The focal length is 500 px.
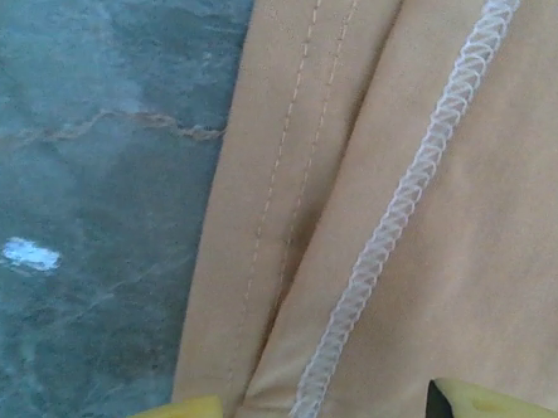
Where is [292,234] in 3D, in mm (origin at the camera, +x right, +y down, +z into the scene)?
(3, 5, 103)

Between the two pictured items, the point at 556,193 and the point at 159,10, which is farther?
the point at 556,193

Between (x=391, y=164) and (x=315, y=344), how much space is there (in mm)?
42

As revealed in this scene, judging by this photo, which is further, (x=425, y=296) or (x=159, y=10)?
(x=425, y=296)

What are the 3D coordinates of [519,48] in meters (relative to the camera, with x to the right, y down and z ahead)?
(0.051, -0.034, 0.101)

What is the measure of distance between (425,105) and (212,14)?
4.5 cm

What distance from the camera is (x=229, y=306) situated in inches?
4.08

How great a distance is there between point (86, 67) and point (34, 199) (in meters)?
0.026

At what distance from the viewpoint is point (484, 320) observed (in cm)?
11.8

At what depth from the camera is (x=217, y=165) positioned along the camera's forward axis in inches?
3.75

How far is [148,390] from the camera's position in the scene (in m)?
0.107

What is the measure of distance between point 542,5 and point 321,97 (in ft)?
0.167

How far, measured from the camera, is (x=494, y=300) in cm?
11.7

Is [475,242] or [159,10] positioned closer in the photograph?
[159,10]

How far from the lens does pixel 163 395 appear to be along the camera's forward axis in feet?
0.354

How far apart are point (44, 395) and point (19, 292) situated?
0.023 m

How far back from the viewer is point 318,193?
101 millimetres

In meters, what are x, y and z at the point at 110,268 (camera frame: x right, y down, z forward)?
(-0.033, 0.012, 0.098)

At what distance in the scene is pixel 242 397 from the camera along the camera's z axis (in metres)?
0.109

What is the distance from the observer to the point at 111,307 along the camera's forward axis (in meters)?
0.101
